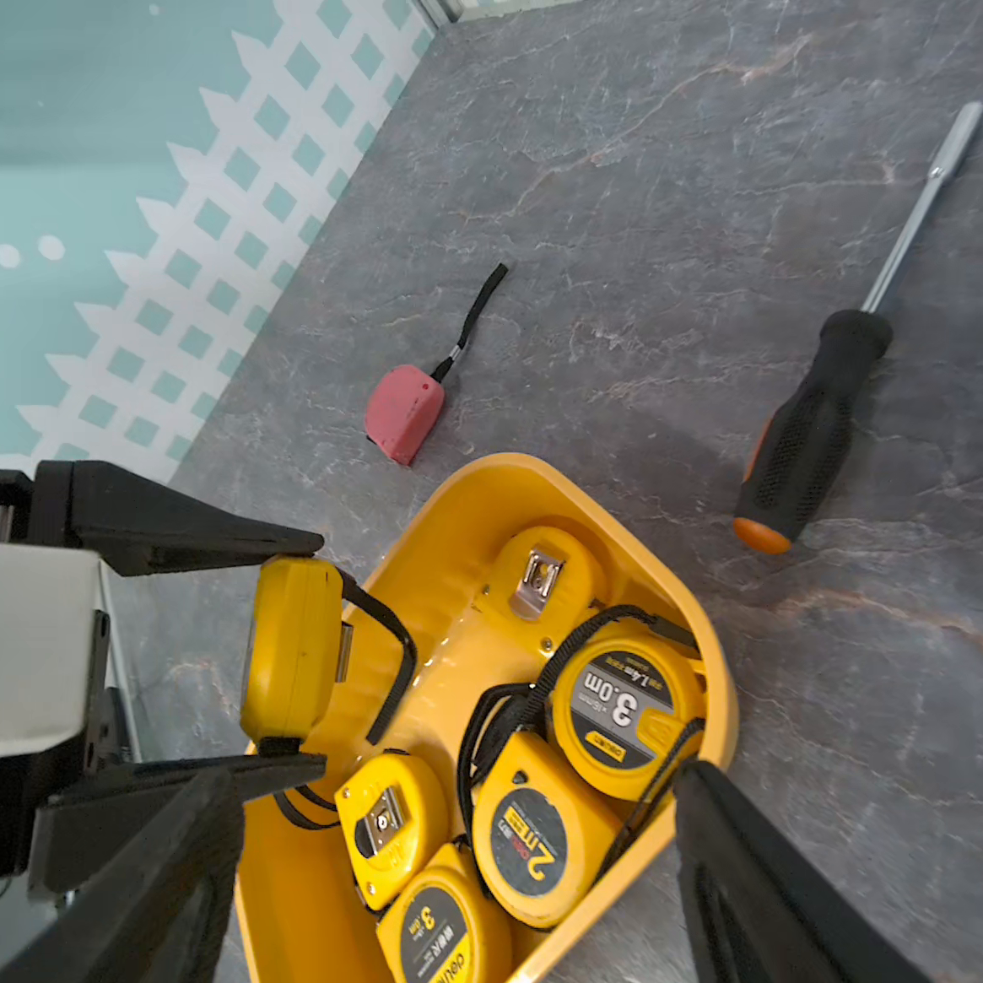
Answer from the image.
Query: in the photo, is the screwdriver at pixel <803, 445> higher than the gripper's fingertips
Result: Yes.
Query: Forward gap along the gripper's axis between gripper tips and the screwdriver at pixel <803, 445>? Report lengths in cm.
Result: 14.0 cm.
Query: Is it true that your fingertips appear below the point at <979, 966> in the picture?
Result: No.
